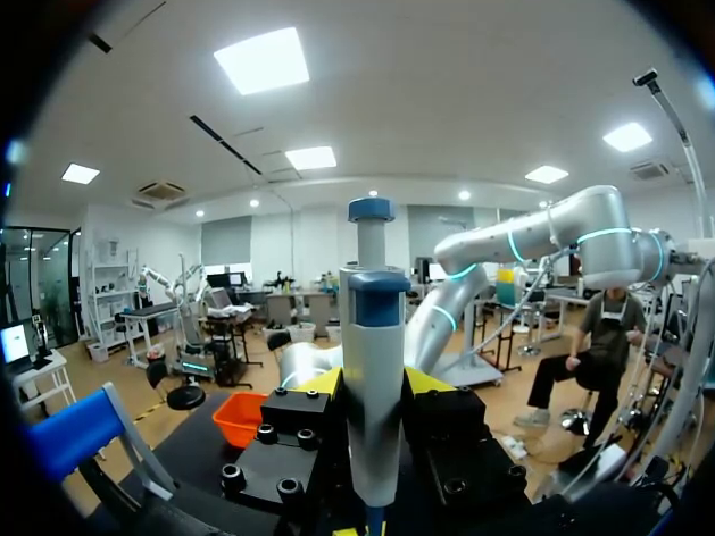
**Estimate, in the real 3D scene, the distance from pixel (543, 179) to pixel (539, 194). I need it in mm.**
828

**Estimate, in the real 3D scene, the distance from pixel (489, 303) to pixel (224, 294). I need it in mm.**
2975

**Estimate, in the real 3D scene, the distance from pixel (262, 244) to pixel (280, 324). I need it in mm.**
2377

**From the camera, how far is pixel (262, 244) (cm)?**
537.9

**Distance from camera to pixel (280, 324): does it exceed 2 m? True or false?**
true

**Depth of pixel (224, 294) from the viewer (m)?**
2.514

